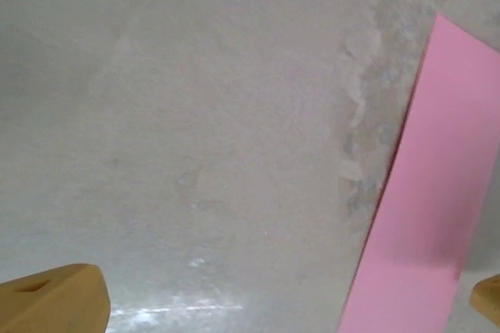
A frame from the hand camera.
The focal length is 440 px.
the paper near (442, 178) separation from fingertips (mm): 194
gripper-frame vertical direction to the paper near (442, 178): down
